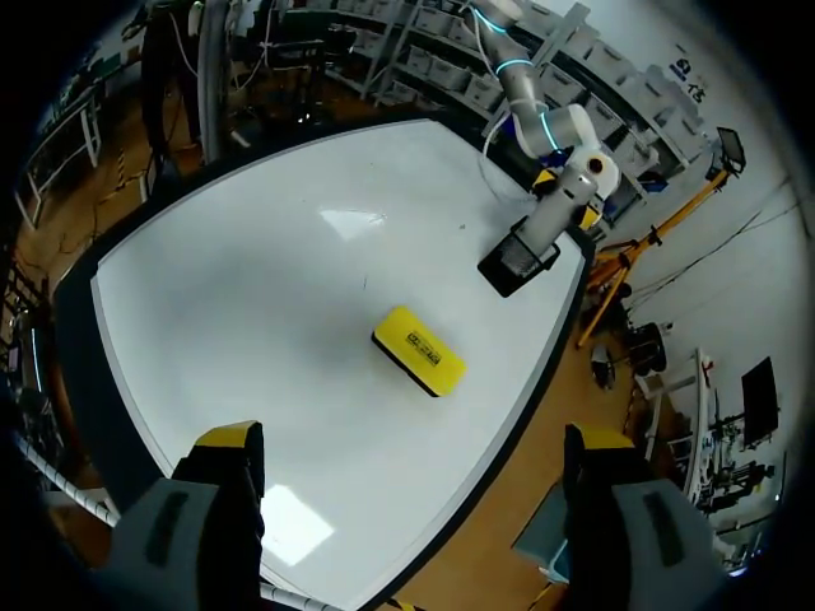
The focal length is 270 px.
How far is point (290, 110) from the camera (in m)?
1.52
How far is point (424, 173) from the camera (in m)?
0.49
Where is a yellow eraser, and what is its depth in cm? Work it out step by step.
Position in the image: (403, 337)
Endpoints: (385, 319), (455, 386)
Span in pixels = sqrt((455 - 385)^2 + (386 - 319)^2) = 97 px
Physical span ≈ 10.9 cm
Distance = focal length * physical span / span in pixels = 270 * 10.9 / 97 = 30.3 cm
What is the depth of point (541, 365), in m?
0.39
